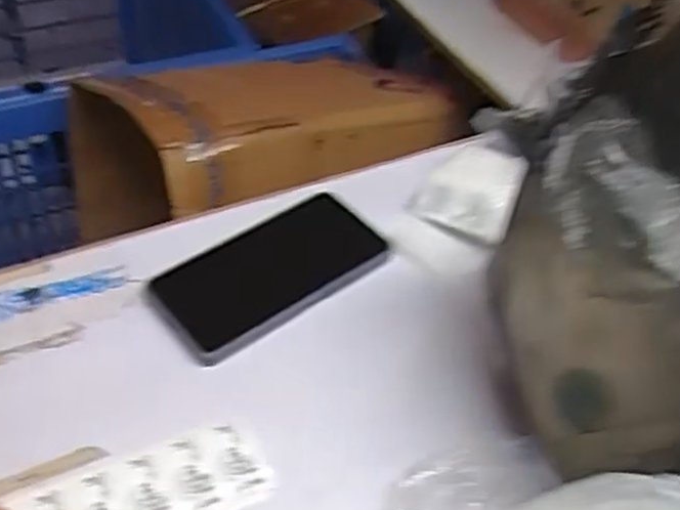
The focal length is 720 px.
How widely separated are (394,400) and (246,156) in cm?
41.8

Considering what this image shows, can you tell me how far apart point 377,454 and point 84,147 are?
88.7 centimetres

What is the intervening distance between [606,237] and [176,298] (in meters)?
0.260

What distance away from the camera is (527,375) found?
401mm

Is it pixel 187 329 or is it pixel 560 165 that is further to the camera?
pixel 187 329

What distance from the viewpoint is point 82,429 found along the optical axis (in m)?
0.431

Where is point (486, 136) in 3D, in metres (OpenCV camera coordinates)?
(0.121, -0.098, 0.616)

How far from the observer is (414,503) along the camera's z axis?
1.220 ft

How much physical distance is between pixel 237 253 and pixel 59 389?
148 mm

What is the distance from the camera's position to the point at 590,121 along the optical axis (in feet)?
1.287

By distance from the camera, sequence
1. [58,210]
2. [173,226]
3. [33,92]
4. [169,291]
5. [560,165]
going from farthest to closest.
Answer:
[58,210], [33,92], [173,226], [169,291], [560,165]

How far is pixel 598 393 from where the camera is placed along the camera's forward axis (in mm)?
336

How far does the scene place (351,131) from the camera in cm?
84.7

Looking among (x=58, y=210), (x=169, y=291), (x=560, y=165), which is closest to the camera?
(x=560, y=165)

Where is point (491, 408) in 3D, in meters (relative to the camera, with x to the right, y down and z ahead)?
(0.089, 0.092, 0.439)

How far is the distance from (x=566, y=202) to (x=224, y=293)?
0.224m

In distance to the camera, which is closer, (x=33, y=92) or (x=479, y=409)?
(x=479, y=409)

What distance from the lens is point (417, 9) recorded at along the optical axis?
955 mm

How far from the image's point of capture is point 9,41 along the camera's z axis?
1701 millimetres

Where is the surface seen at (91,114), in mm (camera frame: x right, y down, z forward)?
(-388, -220, 1096)

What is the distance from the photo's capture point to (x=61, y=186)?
1.157 meters

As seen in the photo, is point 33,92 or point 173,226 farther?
point 33,92

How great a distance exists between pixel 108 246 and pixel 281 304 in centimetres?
13.1
